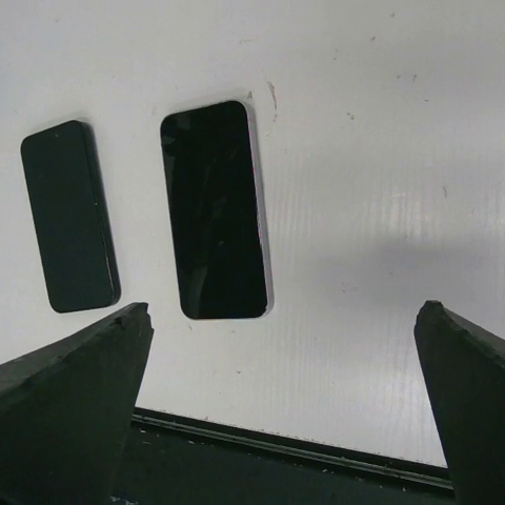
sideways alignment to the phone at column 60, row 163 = 0.185 m left
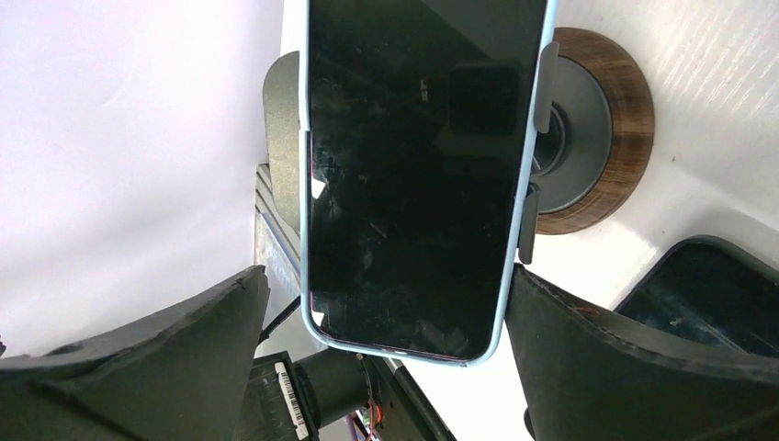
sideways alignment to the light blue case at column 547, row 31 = 0.043 m right
